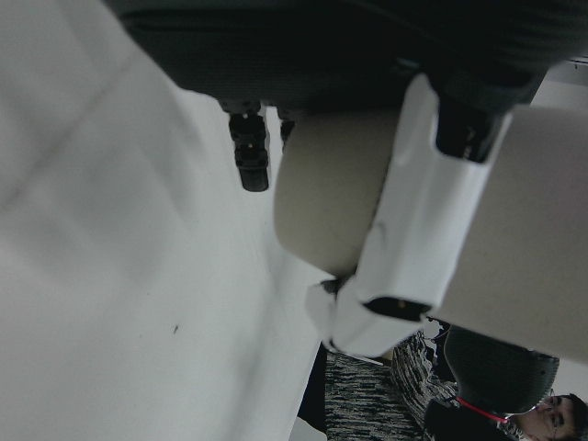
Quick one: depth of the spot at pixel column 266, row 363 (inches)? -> About 27.0 inches from the camera.
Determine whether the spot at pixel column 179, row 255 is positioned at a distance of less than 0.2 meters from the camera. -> No
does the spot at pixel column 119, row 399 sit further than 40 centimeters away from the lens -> No
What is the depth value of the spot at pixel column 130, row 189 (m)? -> Roughly 0.253 meters from the viewpoint.
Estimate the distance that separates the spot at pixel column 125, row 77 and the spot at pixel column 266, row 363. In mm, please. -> Estimated: 556 millimeters.
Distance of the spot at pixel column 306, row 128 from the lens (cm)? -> 10.4 centimeters from the camera.
